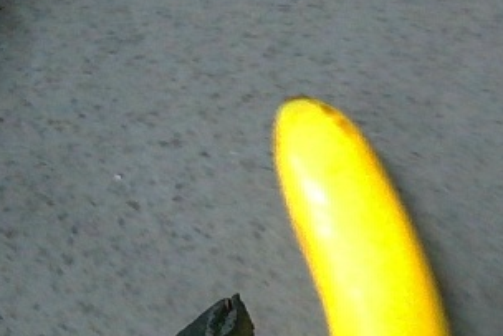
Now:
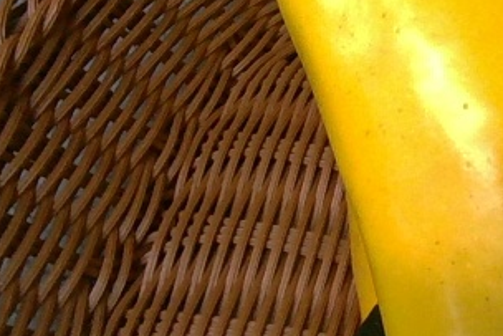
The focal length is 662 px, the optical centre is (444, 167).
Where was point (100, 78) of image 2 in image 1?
out of view
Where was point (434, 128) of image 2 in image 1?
moved
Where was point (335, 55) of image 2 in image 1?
moved
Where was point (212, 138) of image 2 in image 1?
out of view
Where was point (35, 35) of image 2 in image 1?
out of view
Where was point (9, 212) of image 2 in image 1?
out of view
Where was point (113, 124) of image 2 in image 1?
out of view
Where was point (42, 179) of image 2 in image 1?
out of view
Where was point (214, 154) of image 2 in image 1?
out of view
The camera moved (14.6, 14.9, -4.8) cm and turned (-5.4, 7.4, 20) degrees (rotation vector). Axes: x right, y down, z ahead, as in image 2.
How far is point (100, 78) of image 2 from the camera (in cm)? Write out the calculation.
Match in image 1: out of view, so can't triangulate
Estimated depth ≈ 19.5 cm
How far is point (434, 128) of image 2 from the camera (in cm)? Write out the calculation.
Match in image 1: it moved, so can't triangulate
Estimated depth ≈ 7.4 cm
